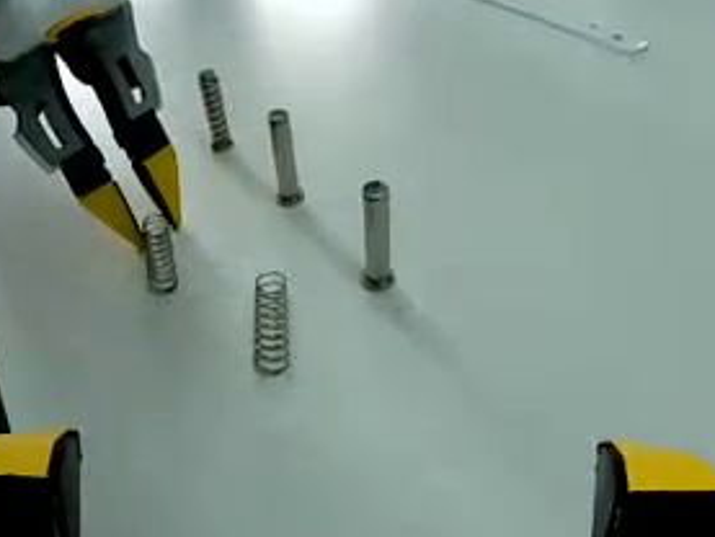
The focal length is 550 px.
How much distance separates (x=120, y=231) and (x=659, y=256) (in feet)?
0.985

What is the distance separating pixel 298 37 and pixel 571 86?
0.872 ft

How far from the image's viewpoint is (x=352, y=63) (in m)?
0.456

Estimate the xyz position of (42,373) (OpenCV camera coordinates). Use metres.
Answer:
(-0.152, 0.057, 0.235)

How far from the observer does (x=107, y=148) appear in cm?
37.3

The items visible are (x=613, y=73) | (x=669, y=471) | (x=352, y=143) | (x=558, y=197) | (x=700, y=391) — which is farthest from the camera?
(x=613, y=73)

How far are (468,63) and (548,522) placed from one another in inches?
15.09

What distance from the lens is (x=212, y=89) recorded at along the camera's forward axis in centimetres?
33.0

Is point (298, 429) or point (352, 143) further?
point (352, 143)

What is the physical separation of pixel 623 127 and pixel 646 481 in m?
0.321

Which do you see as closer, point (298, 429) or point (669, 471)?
point (669, 471)

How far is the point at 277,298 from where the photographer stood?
0.264 meters

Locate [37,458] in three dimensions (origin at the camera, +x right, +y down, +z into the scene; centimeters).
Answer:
(-8.2, 5.3, 12.1)

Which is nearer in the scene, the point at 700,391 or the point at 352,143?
the point at 700,391

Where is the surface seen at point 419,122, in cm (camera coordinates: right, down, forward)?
(4.5, -10.4, 38.2)

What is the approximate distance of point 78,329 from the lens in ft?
0.836

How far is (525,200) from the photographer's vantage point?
318mm

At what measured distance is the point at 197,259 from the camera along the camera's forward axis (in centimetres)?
29.1

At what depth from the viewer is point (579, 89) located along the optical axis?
16.39 inches

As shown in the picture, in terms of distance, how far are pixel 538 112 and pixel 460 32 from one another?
16.3 cm

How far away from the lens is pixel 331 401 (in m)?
0.229

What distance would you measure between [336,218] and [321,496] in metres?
0.162

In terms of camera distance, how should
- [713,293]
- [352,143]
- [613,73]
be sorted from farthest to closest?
[613,73] > [352,143] > [713,293]
